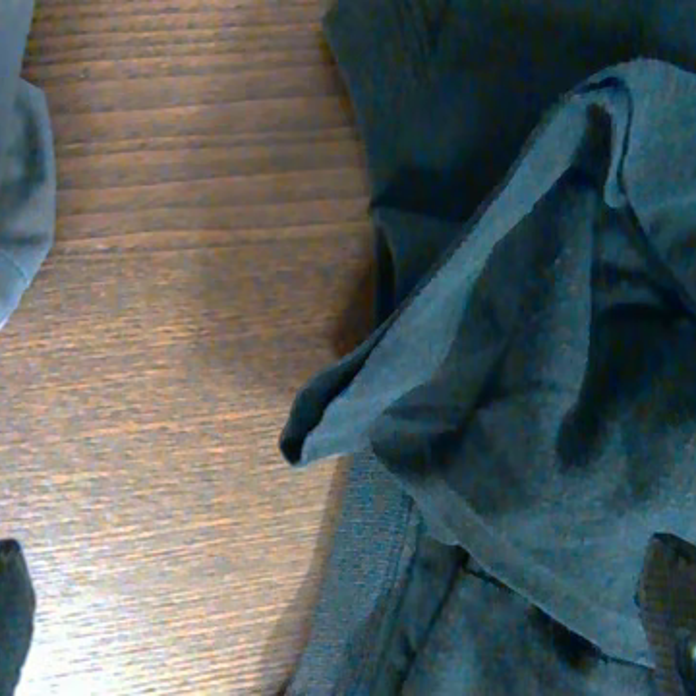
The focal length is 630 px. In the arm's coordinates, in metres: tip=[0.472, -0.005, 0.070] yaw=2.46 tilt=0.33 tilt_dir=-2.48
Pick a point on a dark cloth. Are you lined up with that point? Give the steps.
Dark cloth: pixel (654, 364)
Where the gripper would land: (317, 452)
Error right in the picture ≈ 0.087 m
Error up in the picture ≈ 0.022 m
Picture right, in the arm's axes = (cos(yaw), sin(yaw)) = (cos(2.46), sin(2.46)) = (-0.777, 0.630)
Picture up, in the arm's axes = (-sin(yaw), cos(yaw)) = (-0.630, -0.777)
Move = error right × picture right + error up × picture up = 0.087 × (-0.777, 0.630) + 0.022 × (-0.630, -0.777) = (-0.081, 0.038) m
Target = tip + move = (0.472, -0.005) + (-0.081, 0.038) = (0.391, 0.033) m
Distance to move = √((-0.081)² + 0.038²) = 0.089 m
Lined up (within 0.02 m)? 0.089 ≥ 0.02, so no
